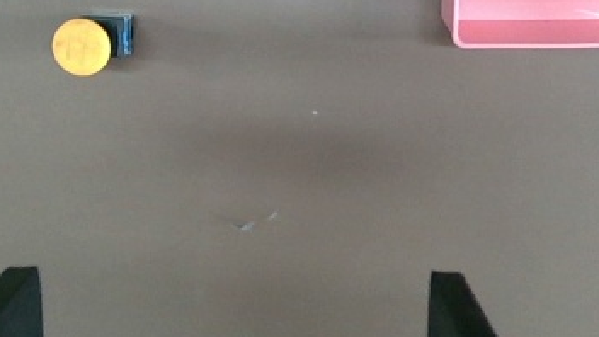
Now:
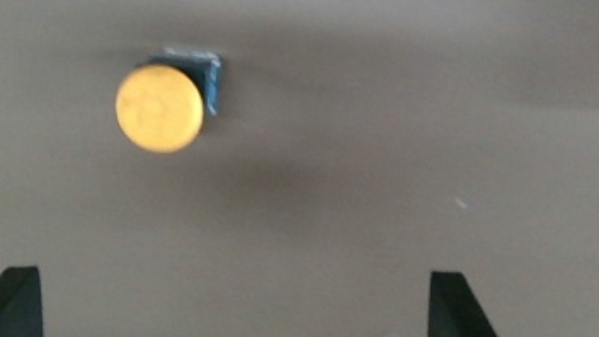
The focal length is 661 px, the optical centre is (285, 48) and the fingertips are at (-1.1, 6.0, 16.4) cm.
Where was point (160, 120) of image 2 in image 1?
[81, 54]
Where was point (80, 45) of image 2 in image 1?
[32, 11]
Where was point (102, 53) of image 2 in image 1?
[48, 16]
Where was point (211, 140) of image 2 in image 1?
[128, 73]
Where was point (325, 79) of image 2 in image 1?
[208, 26]
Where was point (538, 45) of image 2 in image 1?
out of view
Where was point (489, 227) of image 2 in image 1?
[335, 128]
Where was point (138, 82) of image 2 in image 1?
[66, 29]
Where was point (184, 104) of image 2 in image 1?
[97, 42]
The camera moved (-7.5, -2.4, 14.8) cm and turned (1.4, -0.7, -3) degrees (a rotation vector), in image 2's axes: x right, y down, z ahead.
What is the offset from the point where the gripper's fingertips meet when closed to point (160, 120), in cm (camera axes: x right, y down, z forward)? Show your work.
Same point in image 1: (81, 54)
Lens distortion: small
With the camera's turn undone = (81, 54) rotated by (-1.4, 0.7, 3) degrees = (89, 60)
Parallax in x = 89 - 160 = -71 px
Pixels from centre = 89 - 285 = -196 px
Depth = (focal length * move right - pixels from centre * move ahead) / parallax = (661 * (-7.5) - (-196) * 14.8) / (-71) = (-4957.5 - (-2900.8)) / (-71) = -2056.7 / (-71) = 29.0 cm
Right of the camera = (x - centre x) * depth / focal length = (160 - 285) * 29.0 / 661 = -5.5 cm
Down from the camera = (y - centre y) * depth / focal length = (120 - 48) * 29.0 / 661 = 3.2 cm
From the fingertips = (right, down, depth) - fingertips = (-5.5, 3.2, 29.0) - (-1.1, 6.0, 16.4) = (-4.4, -2.8, 12.6) cm
Between the fingers? no
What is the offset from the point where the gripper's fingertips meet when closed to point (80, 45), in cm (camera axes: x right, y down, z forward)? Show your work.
Same point in image 1: (32, 11)
Lens distortion: small
With the camera's turn undone = (32, 11) rotated by (-1.4, 0.7, 3) degrees = (43, 14)
Parallax in x = 43 - 80 = -37 px
Pixels from centre = 43 - 285 = -242 px
Depth = (focal length * move right - pixels from centre * move ahead) / parallax = (661 * (-7.5) - (-242) * 14.8) / (-37) = (-4957.5 - (-3581.6)) / (-37) = -1375.9 / (-37) = 37.2 cm
Right of the camera = (x - centre x) * depth / focal length = (80 - 285) * 37.2 / 661 = -11.5 cm
Down from the camera = (y - centre y) * depth / focal length = (45 - 48) * 37.2 / 661 = -0.2 cm
From the fingertips = (right, down, depth) - fingertips = (-11.5, -0.2, 37.2) - (-1.1, 6.0, 16.4) = (-10.4, -6.2, 20.8) cm
Between the fingers? no
